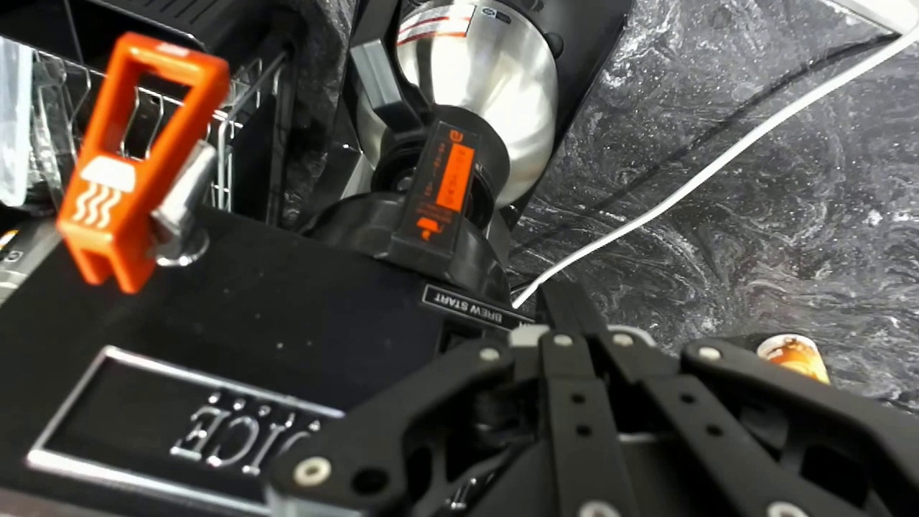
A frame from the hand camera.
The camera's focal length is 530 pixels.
which direction in depth does the orange tap handle travel to get to the label: farther from the camera or closer to it?
=> Farther.
Which way, left or right, should the label be dragged across the image to reach the orange tap handle?
=> Left.
